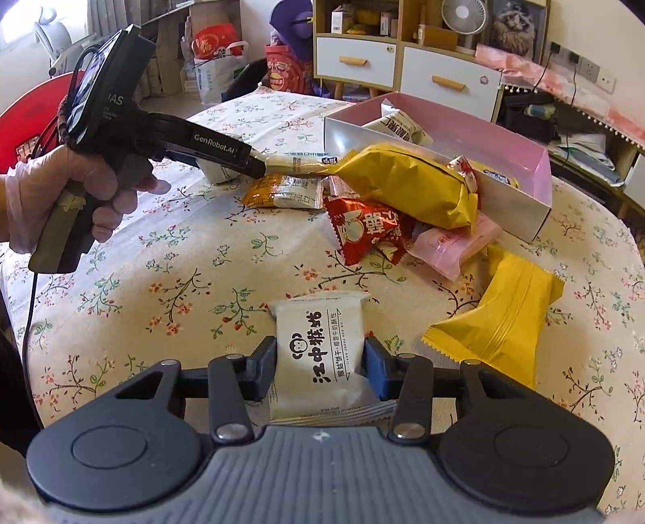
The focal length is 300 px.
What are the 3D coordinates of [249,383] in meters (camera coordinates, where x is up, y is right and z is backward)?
(-0.036, -0.023, -0.093)

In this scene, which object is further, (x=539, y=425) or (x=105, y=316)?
(x=105, y=316)

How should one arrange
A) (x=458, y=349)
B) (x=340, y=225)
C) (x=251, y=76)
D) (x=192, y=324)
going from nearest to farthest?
(x=458, y=349), (x=192, y=324), (x=340, y=225), (x=251, y=76)

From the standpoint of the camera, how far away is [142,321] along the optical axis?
7.14 inches

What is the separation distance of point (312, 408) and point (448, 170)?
0.178m

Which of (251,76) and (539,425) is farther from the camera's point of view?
(251,76)

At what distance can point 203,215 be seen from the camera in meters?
0.261

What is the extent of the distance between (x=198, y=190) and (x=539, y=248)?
1.150 ft

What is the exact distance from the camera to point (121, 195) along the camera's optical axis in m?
0.177

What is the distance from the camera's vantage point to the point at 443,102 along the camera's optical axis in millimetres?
885

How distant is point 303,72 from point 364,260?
1383 mm

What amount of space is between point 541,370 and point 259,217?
25.4cm

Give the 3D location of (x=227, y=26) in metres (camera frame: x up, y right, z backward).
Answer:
(1.400, -0.523, -1.197)

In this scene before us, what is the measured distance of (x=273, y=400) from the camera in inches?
4.82

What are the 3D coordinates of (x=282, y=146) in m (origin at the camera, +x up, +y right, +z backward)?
(0.163, -0.048, -0.357)

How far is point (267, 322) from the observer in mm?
182

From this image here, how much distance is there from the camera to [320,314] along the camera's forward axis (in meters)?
0.142

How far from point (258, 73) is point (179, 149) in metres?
1.579

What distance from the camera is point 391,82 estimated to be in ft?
3.115

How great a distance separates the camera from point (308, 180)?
0.907ft

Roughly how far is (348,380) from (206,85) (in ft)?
6.076

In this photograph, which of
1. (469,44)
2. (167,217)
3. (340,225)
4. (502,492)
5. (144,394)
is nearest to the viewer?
(502,492)

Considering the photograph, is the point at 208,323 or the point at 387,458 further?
the point at 208,323
